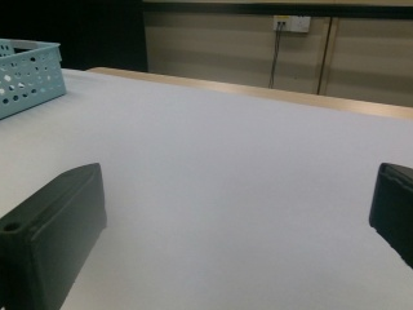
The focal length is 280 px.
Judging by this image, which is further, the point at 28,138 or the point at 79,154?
the point at 28,138

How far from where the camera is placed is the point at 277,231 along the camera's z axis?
0.21 metres

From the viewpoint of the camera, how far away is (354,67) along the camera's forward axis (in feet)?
4.28

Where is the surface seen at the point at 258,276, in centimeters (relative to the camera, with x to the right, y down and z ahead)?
(3.5, 8.0, 18.5)

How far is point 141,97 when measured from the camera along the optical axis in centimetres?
47.0

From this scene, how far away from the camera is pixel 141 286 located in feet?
0.60

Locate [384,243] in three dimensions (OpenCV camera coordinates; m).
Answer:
(0.131, 0.065, 0.203)

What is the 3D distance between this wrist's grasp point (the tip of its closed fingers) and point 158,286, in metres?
0.11

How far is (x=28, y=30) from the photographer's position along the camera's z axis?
95.0cm

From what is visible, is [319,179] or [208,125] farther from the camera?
[208,125]

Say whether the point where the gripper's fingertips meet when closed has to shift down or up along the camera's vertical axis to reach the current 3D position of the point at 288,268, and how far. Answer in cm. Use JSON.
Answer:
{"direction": "down", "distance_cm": 7.1}

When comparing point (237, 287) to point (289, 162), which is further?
point (289, 162)

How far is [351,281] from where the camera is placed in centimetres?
17.9

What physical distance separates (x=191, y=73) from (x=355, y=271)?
1.59m

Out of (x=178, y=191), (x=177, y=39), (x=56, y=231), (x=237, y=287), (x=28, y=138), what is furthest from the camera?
(x=177, y=39)

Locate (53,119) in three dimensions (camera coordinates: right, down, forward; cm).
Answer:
(-22.4, -5.2, 41.3)

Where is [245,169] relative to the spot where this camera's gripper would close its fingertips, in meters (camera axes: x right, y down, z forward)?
(0.029, 0.009, 0.173)

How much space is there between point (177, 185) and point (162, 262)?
86 millimetres

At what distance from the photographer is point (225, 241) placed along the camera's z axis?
8.27 inches

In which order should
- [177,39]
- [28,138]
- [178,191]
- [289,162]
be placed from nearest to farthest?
[178,191], [289,162], [28,138], [177,39]

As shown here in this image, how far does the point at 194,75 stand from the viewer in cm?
166.1

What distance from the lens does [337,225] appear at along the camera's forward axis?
0.22 meters

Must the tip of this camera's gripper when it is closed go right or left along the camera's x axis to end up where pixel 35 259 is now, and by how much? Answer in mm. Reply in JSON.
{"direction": "left", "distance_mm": 46}

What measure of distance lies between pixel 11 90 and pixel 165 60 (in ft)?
4.47

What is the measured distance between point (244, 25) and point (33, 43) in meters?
1.14

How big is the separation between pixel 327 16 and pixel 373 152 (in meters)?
0.81

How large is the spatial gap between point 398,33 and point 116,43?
3.980 feet
